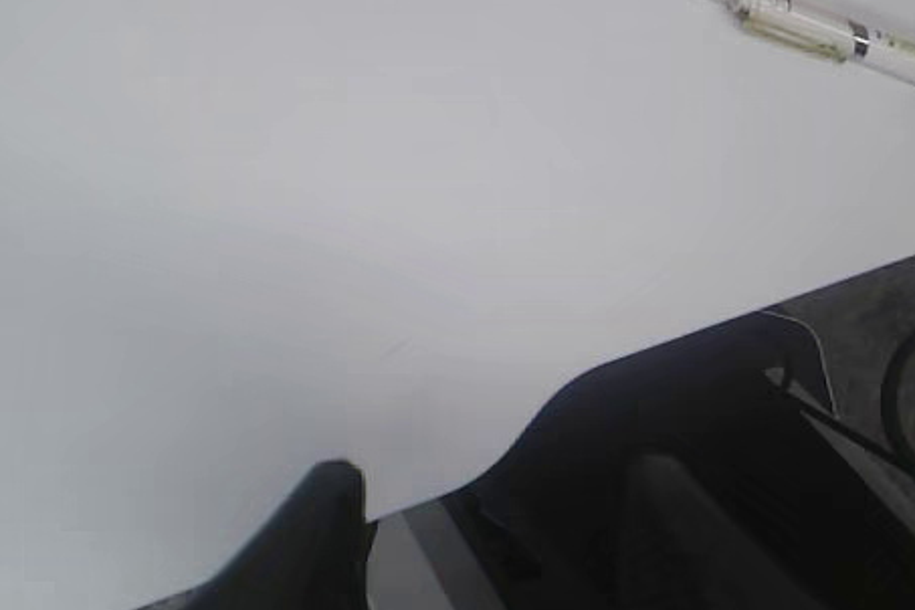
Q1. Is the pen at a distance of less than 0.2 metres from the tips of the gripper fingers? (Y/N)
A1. N

